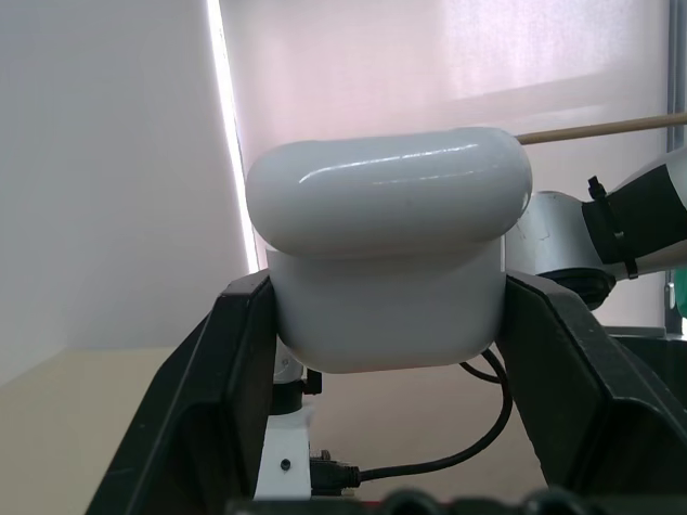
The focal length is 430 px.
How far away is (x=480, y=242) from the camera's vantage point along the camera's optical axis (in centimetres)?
8.0

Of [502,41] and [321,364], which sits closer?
[321,364]

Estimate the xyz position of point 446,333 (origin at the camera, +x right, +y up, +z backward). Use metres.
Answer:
(0.022, -0.016, -0.090)

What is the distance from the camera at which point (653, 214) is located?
0.243 m

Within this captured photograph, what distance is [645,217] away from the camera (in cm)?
24.6

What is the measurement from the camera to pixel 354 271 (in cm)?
8.6

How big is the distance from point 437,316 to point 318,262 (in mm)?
27

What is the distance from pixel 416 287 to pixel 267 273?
3.4 cm

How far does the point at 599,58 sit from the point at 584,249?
2.884 feet

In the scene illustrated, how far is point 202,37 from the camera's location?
3.415 ft

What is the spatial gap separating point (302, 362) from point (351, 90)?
3.374 ft

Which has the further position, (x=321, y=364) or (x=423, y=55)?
(x=423, y=55)

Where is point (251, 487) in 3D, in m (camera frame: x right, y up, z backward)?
(-0.016, -0.039, -0.072)

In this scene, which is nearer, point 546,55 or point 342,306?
point 342,306

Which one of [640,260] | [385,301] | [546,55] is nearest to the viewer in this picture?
[385,301]

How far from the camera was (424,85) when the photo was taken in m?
0.990

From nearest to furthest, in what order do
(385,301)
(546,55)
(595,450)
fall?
(595,450) < (385,301) < (546,55)

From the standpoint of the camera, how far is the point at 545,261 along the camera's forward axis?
10.23 inches

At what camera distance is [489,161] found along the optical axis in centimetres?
7.2

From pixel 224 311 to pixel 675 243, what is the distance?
0.875 ft

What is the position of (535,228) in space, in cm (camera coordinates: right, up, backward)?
(12.1, 1.8, -26.6)

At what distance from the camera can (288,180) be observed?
7.4 cm
